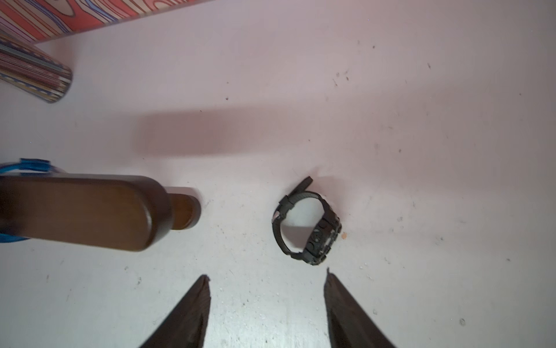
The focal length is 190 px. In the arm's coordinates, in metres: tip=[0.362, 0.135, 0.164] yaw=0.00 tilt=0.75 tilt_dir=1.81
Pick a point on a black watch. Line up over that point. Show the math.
Black watch: at (327, 230)
Spot straight below the gripper: (294, 254)
Offset right in the picture ≈ 0.035 m
Offset up in the picture ≈ 0.024 m
Picture right, in the arm's axes = (cos(yaw), sin(yaw)) = (cos(0.00), sin(0.00)) = (1.000, 0.000)
Picture up, in the arm's axes = (-sin(yaw), cos(yaw)) = (0.000, 1.000)
Move = offset right * picture right + offset up * picture up = 0.035 * (1.000, 0.000) + 0.024 * (0.000, 1.000) = (0.035, 0.024) m
Goal = tip + move = (0.362, 0.135) + (0.035, 0.024) = (0.397, 0.159) m
Distance to move = sqrt(0.035^2 + 0.024^2) = 0.042 m
Lined up before the move (within 0.02 m)? 0.042 >= 0.02, so no
